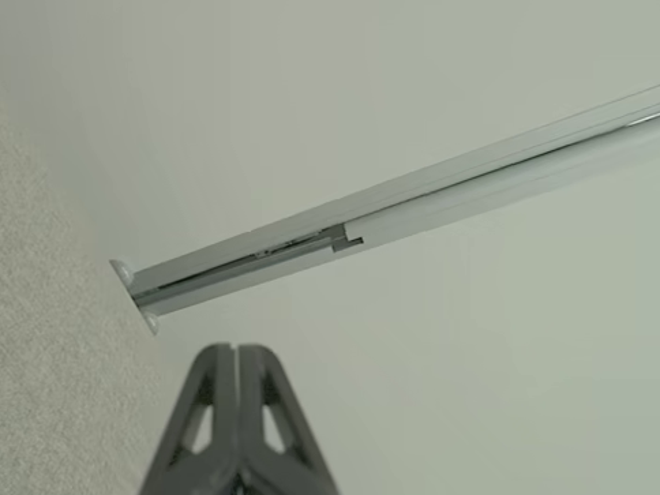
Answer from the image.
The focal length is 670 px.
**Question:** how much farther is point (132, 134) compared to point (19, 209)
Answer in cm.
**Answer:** 36.4

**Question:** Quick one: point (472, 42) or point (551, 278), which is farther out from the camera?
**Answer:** point (551, 278)

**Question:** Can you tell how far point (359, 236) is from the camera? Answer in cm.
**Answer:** 75.7

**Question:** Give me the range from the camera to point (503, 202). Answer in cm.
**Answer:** 75.9

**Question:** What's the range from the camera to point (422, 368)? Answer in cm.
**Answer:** 84.6

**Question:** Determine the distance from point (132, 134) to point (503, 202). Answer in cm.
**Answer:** 40.2

